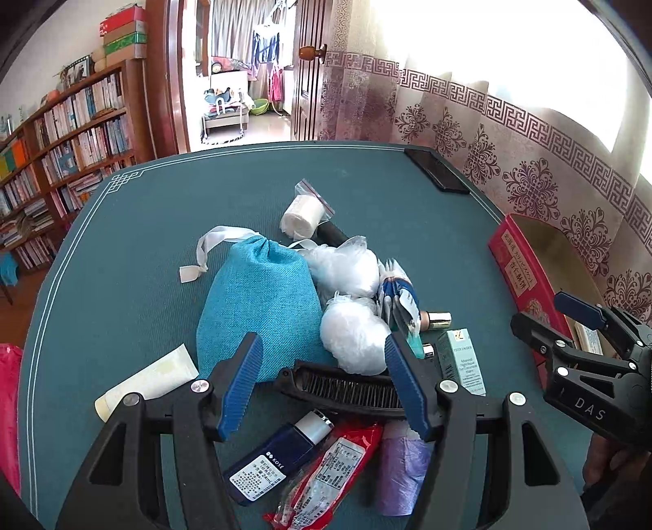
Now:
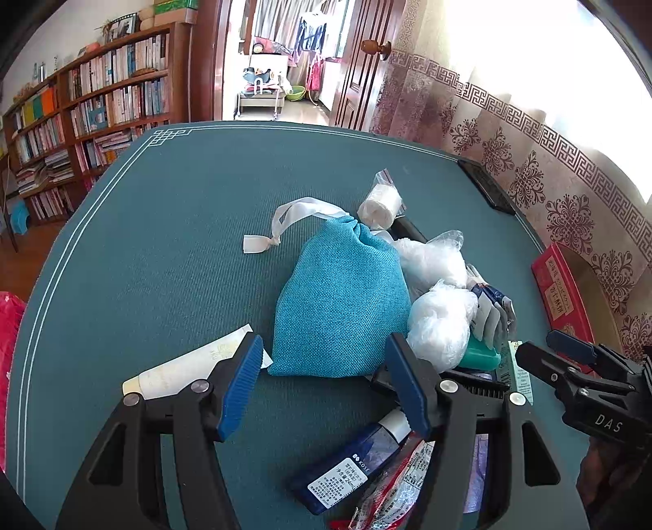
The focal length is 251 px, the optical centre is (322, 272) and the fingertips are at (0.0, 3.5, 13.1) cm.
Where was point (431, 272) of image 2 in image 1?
[338, 278]
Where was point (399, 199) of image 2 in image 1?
[320, 206]
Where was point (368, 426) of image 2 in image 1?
[281, 427]
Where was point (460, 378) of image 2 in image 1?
[372, 380]
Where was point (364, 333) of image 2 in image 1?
[265, 343]
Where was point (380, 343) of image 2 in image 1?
[285, 351]
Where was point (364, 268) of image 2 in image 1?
[260, 283]
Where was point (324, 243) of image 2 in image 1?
[227, 266]
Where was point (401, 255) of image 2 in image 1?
[311, 264]
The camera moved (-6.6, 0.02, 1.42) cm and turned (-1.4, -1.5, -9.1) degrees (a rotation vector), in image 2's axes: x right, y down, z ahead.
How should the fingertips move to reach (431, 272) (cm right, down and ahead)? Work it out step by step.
Match in image 1: (338, 278)
Lens distortion: too large to triangulate
Depth ~ 18.8 cm
Right of the camera ~ 8.8 cm
Down from the camera ~ 0.0 cm
From the fingertips = (right, down, depth) - fingertips = (8.8, 0.0, 18.8) - (0.0, 3.5, 13.1) = (8.8, -3.5, 5.7) cm
Between the fingers? no
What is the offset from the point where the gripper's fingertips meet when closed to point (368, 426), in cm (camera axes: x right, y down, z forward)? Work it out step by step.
Match in image 1: (281, 427)
Lens distortion: too large to triangulate
Depth ~ 13.2 cm
Right of the camera ~ 2.8 cm
Down from the camera ~ 9.5 cm
From the fingertips = (right, down, depth) - fingertips = (2.8, 9.5, 13.2) - (0.0, 3.5, 13.1) = (2.8, 6.0, 0.1) cm
Between the fingers? no
